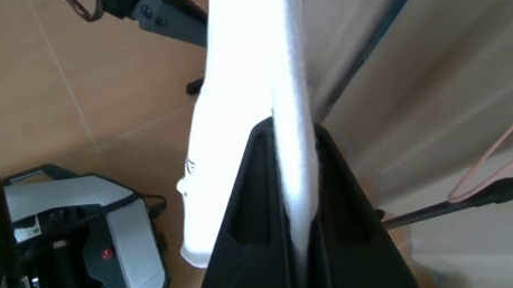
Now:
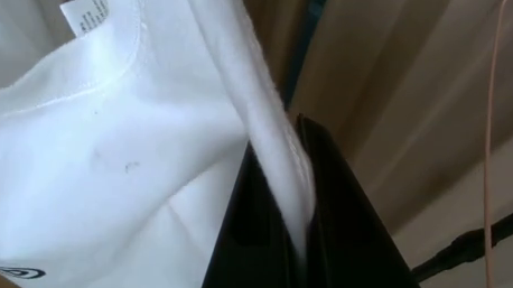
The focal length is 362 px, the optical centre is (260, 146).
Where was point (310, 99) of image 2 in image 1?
[413, 24]
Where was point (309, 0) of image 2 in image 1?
out of view
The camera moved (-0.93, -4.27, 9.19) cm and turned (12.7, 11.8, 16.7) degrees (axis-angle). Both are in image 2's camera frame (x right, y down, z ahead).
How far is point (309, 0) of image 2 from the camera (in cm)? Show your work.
Match in image 1: out of view, so can't triangulate
Depth by eye ~ 67.8 cm
